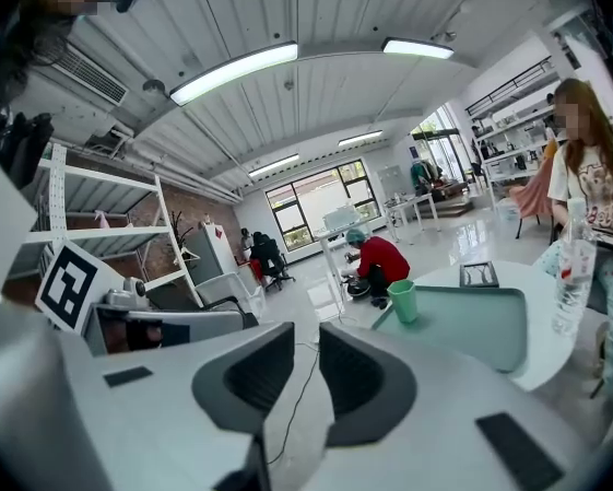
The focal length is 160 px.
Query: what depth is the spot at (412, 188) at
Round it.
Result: Approximately 4.6 meters
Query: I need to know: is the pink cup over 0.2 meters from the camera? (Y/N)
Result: I can't answer that: there isn't a pink cup in the photo.
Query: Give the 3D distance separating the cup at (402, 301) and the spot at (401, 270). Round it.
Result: Approximately 1.4 meters
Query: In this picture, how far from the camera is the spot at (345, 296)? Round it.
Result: Approximately 2.0 meters
